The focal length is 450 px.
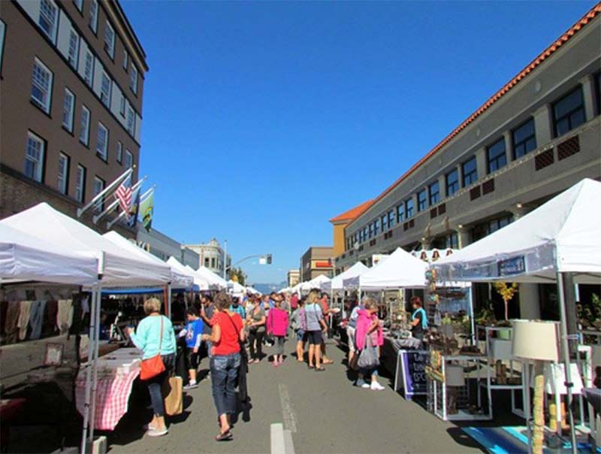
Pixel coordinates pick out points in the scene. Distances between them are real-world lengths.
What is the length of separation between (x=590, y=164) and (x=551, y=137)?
2.26 meters

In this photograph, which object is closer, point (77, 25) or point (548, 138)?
point (548, 138)

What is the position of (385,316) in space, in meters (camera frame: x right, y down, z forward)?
(4.11, 4.32, 21.64)

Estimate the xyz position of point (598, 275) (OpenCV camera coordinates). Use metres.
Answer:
(4.46, 0.73, 6.73)

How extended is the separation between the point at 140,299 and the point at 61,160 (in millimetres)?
9650

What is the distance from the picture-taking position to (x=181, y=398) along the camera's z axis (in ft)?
20.9

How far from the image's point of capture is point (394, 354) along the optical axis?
9.21 meters

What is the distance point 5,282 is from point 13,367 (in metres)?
5.17

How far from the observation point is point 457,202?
20.1 meters

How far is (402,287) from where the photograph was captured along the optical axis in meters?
13.1

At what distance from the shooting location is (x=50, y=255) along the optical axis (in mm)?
4465

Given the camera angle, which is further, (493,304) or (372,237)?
(372,237)

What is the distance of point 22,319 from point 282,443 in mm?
12078

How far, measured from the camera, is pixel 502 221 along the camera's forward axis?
16.8 m

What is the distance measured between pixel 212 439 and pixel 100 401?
4.78 feet

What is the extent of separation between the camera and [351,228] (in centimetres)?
4616

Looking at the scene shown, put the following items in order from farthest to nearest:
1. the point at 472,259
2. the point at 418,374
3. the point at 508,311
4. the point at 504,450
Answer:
the point at 508,311 > the point at 418,374 > the point at 472,259 > the point at 504,450

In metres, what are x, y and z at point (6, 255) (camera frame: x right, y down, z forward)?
(-2.55, 0.24, 3.89)

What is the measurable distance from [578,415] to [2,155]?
16.3 meters

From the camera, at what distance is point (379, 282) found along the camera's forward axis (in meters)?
12.3

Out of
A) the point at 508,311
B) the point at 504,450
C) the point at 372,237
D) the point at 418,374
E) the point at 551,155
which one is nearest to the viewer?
the point at 504,450

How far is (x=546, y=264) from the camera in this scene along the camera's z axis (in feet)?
15.7
